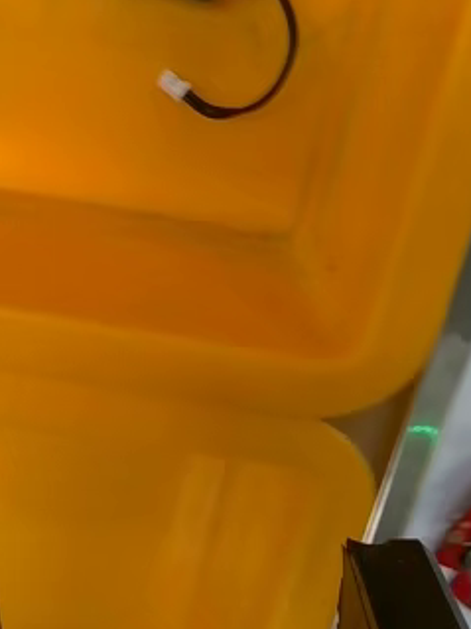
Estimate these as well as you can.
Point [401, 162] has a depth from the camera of 0.172 m.
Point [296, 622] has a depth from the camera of 0.219 m.
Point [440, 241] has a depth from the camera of 0.172 m.
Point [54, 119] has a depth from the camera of 0.214 m.
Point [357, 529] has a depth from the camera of 0.206 m.
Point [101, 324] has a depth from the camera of 0.174 m.
